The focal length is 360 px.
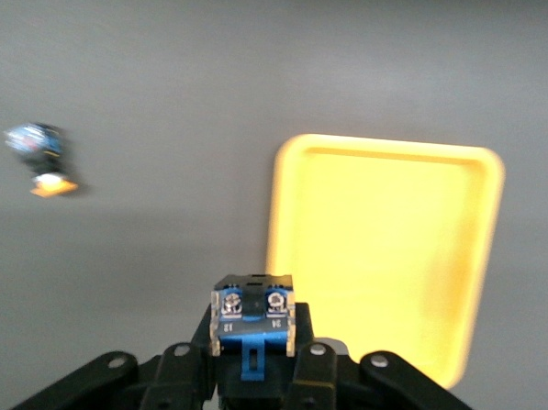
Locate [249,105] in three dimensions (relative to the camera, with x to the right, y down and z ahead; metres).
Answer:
(-0.029, -0.117, 0.415)

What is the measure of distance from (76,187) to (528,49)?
0.564m

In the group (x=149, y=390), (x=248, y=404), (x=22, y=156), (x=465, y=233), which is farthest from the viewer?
(x=465, y=233)

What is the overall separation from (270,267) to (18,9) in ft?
1.336

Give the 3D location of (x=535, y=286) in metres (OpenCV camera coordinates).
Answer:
(0.360, 0.113, 0.485)

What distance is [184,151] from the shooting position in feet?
1.388

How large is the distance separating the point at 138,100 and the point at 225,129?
0.345ft

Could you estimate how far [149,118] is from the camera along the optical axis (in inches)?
16.27

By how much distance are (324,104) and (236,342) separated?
0.350 metres

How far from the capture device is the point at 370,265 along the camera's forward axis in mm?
464

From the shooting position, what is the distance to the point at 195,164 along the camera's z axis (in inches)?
16.81

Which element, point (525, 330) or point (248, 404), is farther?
point (525, 330)

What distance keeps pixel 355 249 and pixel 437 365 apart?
21.0cm

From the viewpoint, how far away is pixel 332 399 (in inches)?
3.42

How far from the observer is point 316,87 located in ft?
1.359

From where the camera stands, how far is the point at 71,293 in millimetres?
455

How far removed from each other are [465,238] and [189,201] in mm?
353

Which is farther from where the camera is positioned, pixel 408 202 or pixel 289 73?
pixel 408 202

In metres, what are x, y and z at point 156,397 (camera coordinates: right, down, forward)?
(-0.029, 0.048, 0.088)

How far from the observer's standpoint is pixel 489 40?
0.411 m

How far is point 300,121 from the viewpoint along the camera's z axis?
42.2 centimetres

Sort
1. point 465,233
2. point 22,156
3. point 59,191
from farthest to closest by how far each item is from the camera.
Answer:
point 465,233
point 59,191
point 22,156
